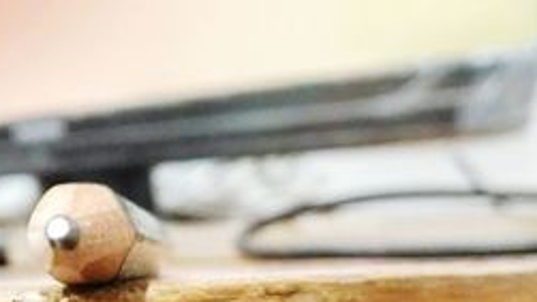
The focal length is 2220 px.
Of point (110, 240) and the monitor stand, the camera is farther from the monitor stand.
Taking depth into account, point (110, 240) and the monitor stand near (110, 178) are 534 mm apart.
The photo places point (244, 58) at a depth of 1110 mm.
